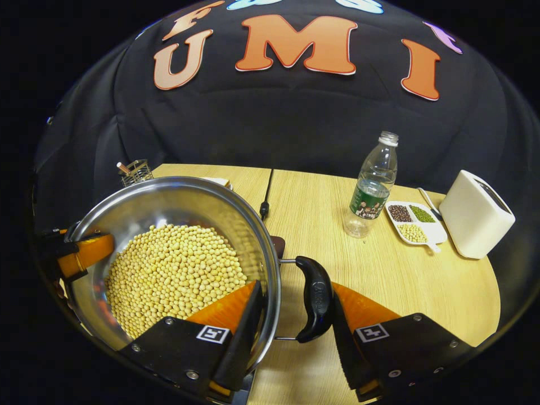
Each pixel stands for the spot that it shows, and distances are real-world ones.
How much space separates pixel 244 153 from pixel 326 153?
28.7 centimetres

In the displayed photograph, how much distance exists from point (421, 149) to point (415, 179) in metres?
0.14

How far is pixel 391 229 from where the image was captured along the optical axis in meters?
0.33

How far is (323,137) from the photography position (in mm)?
535

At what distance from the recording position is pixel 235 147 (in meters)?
0.61

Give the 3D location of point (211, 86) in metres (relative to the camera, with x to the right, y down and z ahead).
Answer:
(-0.201, -0.419, 0.442)

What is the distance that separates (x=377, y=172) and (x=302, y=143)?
1.216 feet

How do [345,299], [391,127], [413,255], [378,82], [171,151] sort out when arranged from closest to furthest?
[345,299], [413,255], [378,82], [391,127], [171,151]

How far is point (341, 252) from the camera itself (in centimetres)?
29.8

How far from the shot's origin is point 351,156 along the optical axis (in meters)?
0.55

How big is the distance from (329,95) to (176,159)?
63.8 centimetres

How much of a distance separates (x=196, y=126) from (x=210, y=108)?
0.09 meters

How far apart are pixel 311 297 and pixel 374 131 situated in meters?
0.59

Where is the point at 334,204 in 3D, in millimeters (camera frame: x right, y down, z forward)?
(157, 5, 422)

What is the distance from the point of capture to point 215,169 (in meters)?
0.60

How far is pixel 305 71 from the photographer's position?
0.39 meters

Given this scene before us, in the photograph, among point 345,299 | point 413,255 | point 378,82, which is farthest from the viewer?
point 378,82

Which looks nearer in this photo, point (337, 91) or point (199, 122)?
point (337, 91)

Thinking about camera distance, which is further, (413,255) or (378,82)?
(378,82)

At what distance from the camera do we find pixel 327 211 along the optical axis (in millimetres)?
401

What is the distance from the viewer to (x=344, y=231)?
0.34 metres

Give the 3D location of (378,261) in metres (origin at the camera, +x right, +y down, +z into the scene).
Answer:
(0.196, 0.123, 0.271)

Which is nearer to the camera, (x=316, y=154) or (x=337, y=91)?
(x=337, y=91)
